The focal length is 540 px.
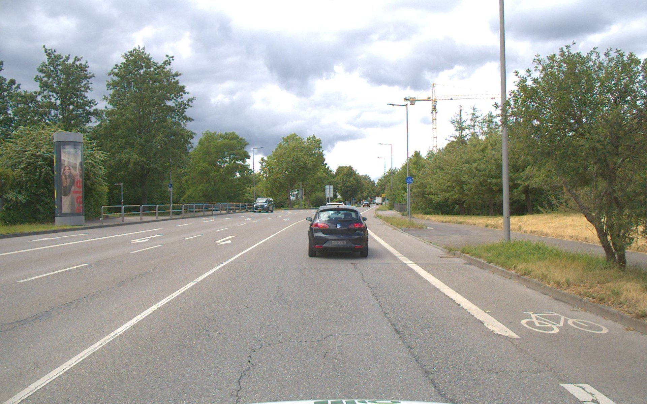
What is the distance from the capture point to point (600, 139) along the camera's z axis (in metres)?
7.61

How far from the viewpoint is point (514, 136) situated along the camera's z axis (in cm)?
928

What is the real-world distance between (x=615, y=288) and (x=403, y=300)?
10.1 ft

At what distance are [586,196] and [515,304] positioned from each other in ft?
6.49

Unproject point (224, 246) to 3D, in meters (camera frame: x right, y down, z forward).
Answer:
(-3.69, 1.61, 19.18)

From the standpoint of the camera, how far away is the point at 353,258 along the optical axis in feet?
50.4

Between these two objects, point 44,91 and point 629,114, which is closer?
point 629,114

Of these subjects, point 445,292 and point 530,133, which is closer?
point 530,133

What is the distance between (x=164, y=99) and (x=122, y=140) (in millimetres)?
7590

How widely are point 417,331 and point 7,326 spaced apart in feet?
16.6

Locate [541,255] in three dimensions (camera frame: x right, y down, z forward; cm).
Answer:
(467, 118, 1192)

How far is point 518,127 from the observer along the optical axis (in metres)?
9.07

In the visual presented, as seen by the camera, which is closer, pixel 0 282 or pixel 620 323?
pixel 620 323

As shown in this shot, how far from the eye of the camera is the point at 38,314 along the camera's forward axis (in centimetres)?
741

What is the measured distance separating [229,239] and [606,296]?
56.6 feet

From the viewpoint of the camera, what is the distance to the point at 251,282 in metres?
10.5

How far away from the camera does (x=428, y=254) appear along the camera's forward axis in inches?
663

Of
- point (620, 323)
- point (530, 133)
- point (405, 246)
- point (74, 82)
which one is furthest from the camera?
point (74, 82)

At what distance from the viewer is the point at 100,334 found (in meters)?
6.33

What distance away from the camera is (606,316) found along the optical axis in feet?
24.5

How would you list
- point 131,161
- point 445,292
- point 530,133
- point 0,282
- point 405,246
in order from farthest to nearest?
1. point 131,161
2. point 405,246
3. point 0,282
4. point 445,292
5. point 530,133

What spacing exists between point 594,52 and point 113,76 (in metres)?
48.3

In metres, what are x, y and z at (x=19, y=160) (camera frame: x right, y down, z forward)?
(-18.02, -2.10, 31.73)
